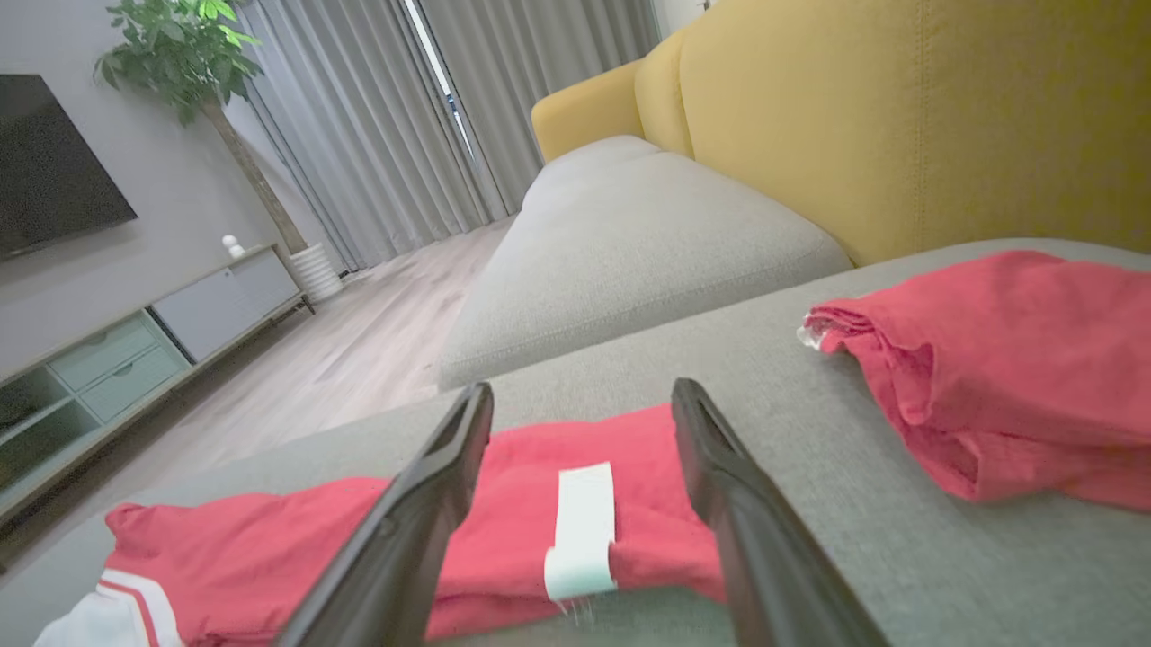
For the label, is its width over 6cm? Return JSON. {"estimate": false}
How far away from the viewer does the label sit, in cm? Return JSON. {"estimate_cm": 18.5}
